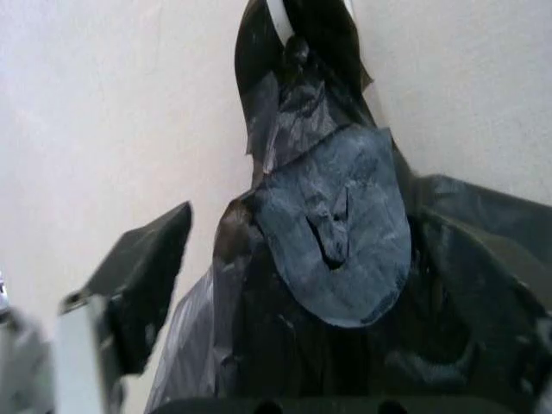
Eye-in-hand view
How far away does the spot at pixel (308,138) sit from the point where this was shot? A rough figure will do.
11 cm

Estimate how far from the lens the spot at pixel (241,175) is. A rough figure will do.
19 cm

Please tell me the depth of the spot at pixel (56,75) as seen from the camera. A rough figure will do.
28 cm

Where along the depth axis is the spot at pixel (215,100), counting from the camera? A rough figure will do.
19 cm

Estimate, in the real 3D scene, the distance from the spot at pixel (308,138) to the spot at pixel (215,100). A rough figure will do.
10 cm

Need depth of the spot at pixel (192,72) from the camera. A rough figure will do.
20 cm

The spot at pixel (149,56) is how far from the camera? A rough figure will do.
21 cm

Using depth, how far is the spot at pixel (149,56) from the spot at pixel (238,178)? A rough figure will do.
10 cm

